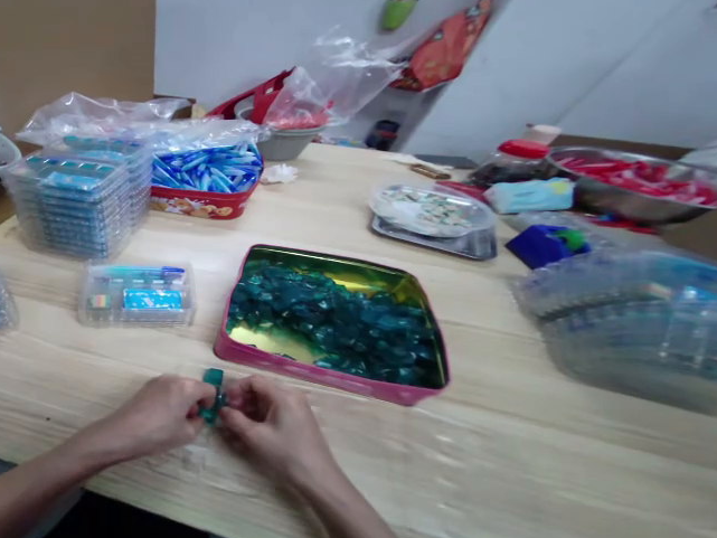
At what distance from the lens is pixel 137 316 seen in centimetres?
37.9

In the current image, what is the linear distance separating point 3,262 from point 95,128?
44.7 centimetres

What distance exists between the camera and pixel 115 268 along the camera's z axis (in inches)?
15.56

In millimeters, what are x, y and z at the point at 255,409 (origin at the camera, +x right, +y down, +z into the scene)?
(-91, 190, 362)

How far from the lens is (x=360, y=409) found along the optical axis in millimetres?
451

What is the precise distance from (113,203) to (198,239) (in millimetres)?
202

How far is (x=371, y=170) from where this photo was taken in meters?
1.137

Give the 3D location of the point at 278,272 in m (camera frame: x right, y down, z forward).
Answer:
(-0.102, 0.008, 0.544)

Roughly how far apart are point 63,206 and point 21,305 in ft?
0.628

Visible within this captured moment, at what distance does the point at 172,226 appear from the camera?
23.48 inches

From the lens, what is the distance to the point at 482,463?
468 millimetres

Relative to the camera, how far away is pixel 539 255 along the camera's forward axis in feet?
2.918

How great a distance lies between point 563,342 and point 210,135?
2.429 feet

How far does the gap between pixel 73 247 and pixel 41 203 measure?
4.09 inches

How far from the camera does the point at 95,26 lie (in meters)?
0.570

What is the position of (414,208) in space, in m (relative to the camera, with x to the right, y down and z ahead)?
(0.106, -0.172, 0.930)

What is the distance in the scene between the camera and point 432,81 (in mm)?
1727

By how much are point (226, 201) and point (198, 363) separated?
40.8 centimetres
